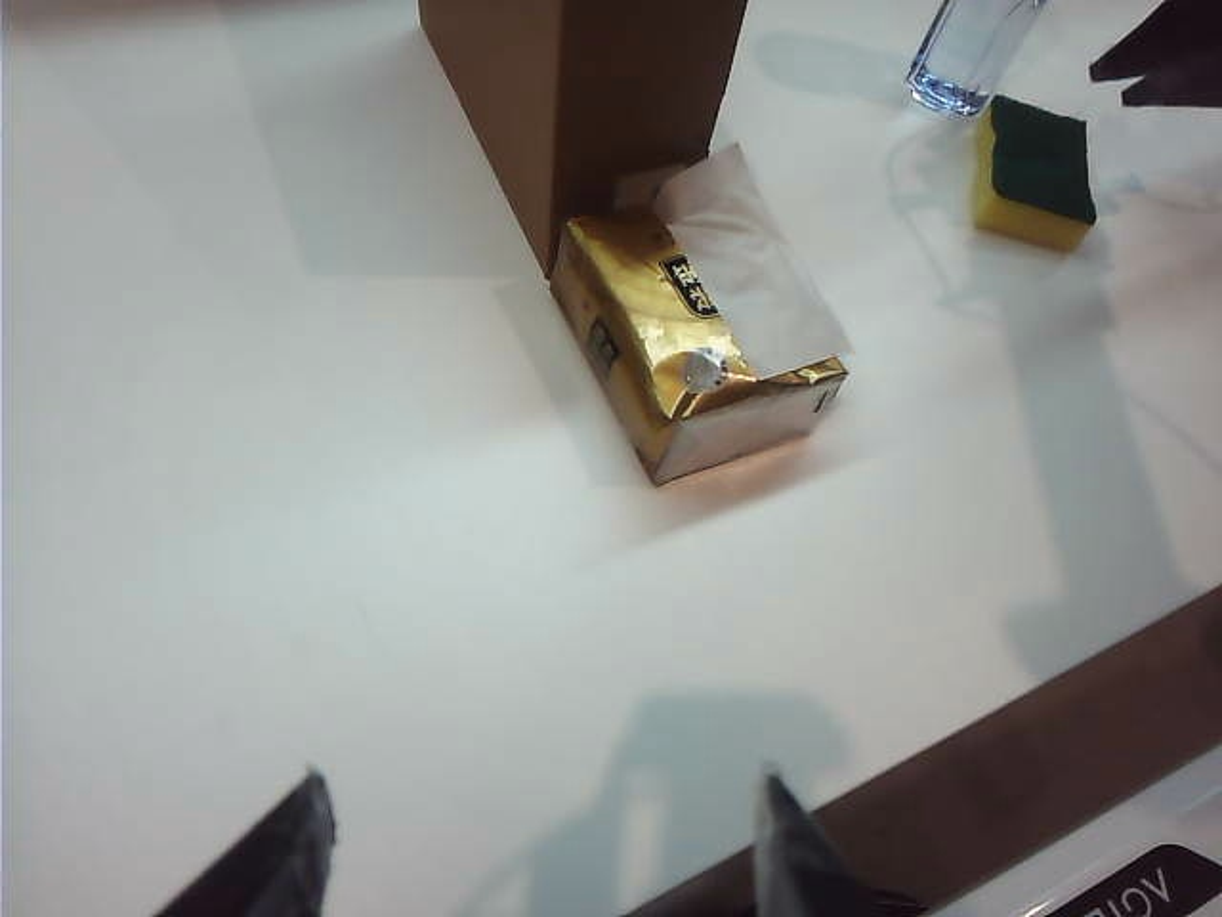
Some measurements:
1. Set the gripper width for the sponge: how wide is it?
7.3 cm
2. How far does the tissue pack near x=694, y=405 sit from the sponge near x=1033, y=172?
33.5 cm
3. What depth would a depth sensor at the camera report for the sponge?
57.1 cm
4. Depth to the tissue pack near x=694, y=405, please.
39.8 cm
